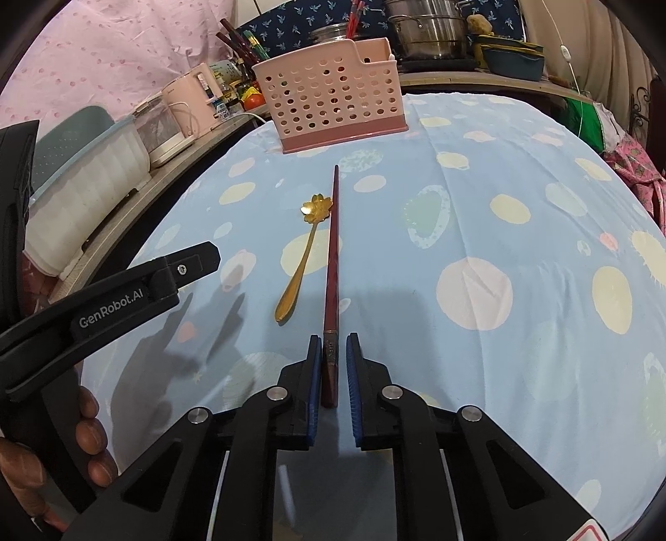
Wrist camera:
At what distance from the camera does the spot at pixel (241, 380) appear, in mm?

132mm

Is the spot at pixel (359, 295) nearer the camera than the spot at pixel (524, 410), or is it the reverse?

the spot at pixel (524, 410)

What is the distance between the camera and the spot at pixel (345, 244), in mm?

180mm

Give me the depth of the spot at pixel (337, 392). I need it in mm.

114mm

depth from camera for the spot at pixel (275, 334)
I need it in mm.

147mm

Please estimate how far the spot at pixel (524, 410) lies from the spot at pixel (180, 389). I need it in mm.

195mm

